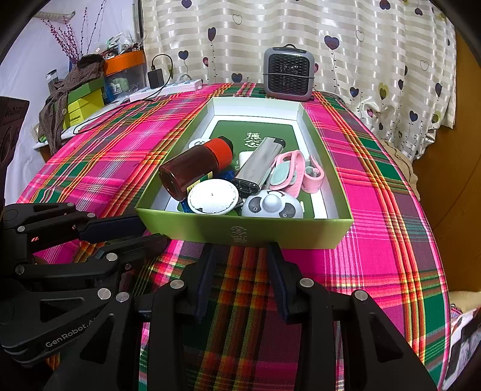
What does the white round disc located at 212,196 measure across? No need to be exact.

3 cm

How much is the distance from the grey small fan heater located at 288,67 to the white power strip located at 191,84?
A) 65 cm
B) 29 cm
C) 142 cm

B

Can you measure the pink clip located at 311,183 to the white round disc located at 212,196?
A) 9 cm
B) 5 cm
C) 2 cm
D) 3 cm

A

